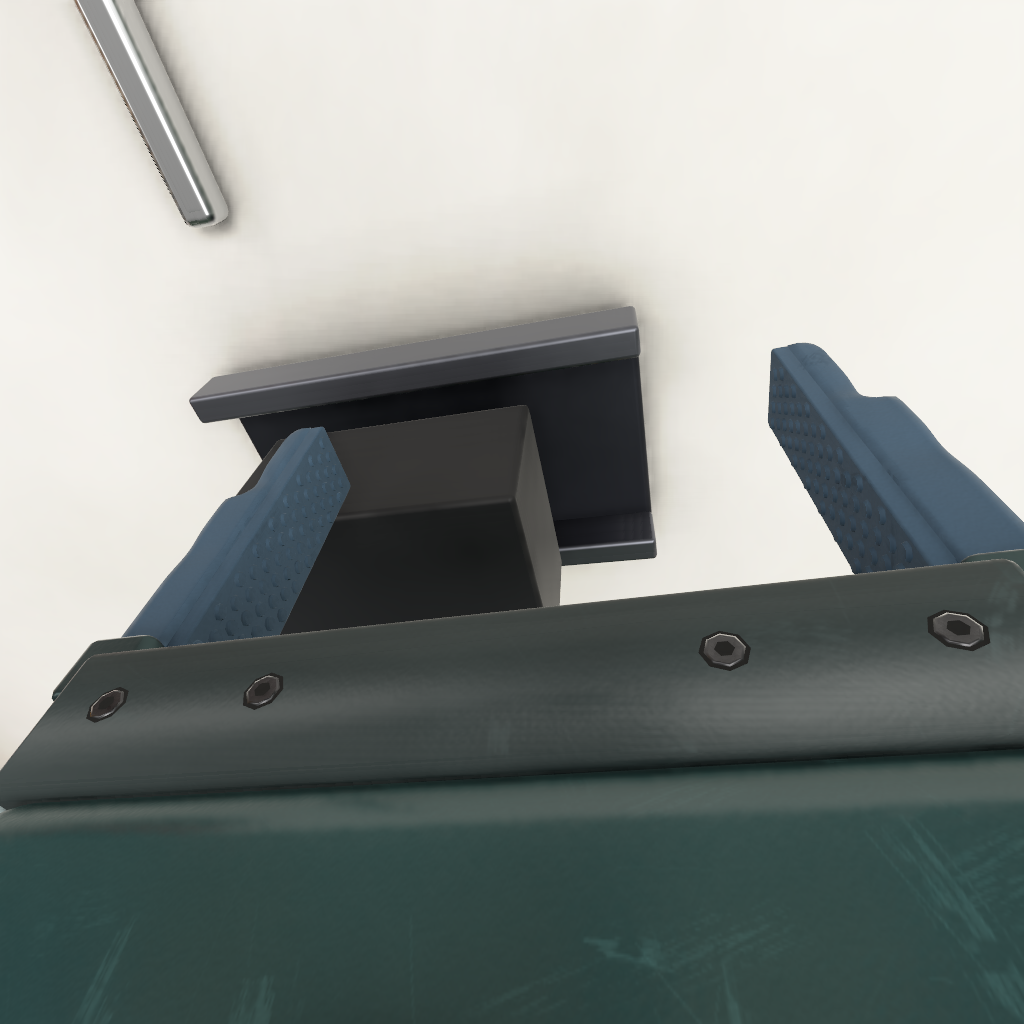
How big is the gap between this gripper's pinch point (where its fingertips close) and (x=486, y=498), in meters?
0.029

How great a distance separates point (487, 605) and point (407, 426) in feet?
0.234

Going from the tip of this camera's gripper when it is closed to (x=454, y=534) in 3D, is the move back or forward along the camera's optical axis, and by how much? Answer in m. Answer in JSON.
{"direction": "forward", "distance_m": 0.026}

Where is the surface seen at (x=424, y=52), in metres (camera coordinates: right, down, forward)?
(-0.028, -0.145, 0.186)

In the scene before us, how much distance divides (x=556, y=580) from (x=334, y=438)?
0.329 ft

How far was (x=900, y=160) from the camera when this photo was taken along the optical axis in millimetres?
192

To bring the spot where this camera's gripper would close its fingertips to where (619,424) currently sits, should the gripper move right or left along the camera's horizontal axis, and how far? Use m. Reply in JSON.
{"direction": "right", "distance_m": 0.039}

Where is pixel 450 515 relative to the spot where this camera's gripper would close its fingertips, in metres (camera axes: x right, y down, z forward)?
(-0.025, 0.024, 0.021)

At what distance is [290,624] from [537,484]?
0.102m

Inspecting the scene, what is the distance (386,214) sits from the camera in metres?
0.217

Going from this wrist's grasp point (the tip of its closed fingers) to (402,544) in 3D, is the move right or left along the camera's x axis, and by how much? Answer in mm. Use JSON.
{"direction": "left", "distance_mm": 41}

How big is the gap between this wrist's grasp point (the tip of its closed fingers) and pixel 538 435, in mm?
108

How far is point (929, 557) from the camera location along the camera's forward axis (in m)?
0.078

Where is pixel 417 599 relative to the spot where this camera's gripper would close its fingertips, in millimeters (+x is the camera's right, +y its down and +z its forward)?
(-38, 52, 46)

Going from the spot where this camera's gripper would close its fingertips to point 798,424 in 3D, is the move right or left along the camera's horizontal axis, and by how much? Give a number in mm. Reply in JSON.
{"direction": "right", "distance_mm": 52}

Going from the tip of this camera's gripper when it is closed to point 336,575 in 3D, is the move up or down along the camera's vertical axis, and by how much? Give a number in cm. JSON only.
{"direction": "down", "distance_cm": 4.3}

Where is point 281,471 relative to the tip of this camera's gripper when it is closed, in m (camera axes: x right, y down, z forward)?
(-0.061, 0.013, -0.012)

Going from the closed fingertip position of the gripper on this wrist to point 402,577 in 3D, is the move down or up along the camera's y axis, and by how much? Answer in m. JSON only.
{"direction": "down", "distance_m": 0.044}

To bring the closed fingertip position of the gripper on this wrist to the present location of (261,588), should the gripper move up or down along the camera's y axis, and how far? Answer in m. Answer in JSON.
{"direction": "down", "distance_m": 0.038}

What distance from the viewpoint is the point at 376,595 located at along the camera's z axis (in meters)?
0.197
